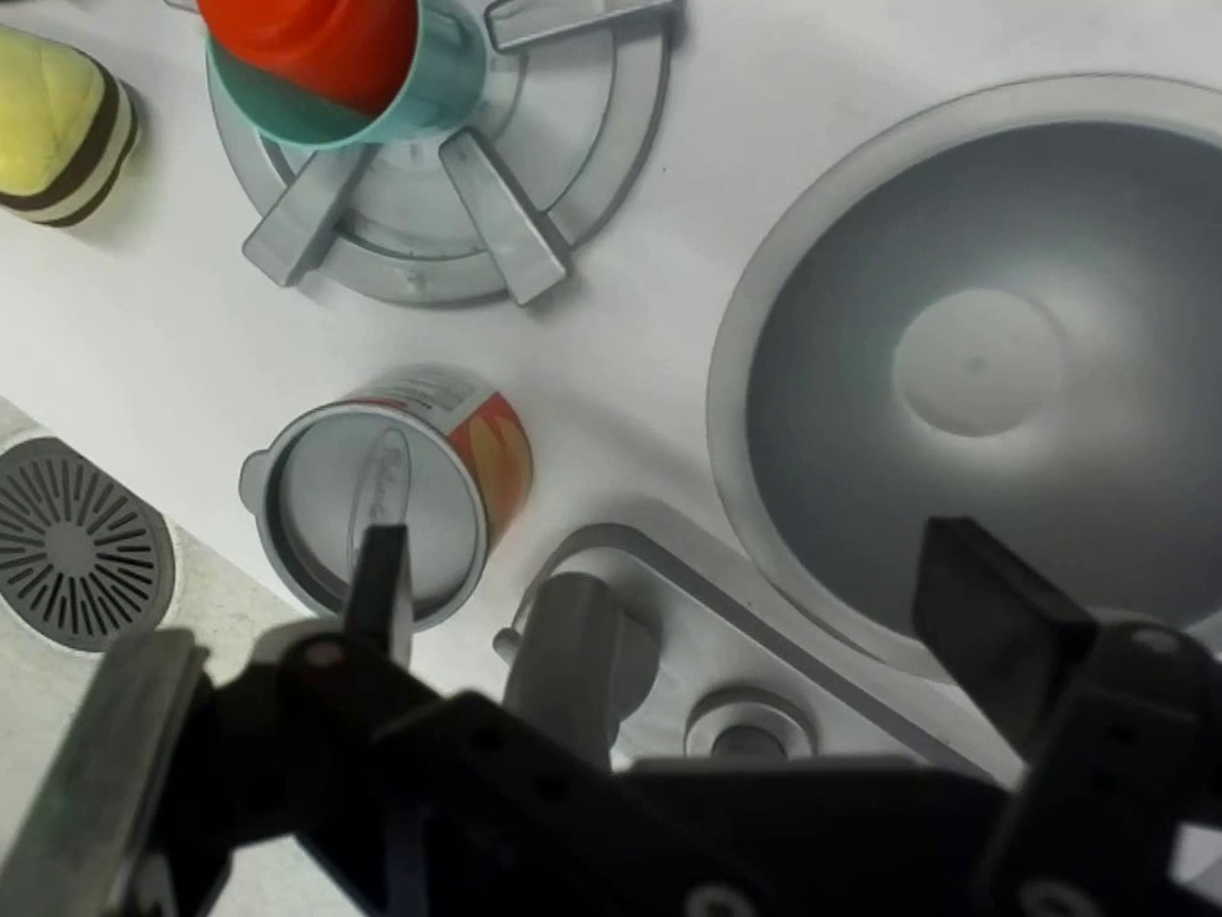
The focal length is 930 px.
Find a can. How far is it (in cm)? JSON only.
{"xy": [413, 456], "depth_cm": 25.3}
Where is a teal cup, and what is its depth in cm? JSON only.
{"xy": [299, 119], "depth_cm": 21.9}
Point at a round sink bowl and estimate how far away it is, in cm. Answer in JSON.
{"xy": [1017, 339], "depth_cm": 27.3}
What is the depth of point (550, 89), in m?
0.26
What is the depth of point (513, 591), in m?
0.32
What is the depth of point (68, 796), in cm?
9.0
